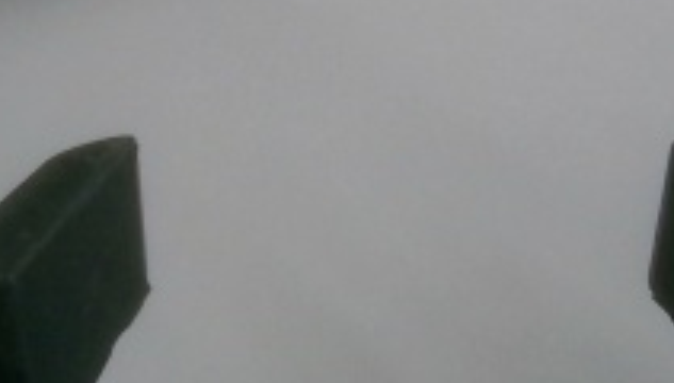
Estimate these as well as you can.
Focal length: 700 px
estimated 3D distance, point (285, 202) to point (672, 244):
17 cm
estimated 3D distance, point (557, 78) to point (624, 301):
12 cm
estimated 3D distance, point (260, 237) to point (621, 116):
17 cm
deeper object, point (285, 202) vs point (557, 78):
point (557, 78)
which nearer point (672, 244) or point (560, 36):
point (672, 244)
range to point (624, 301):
23 cm
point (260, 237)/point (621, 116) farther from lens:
point (621, 116)
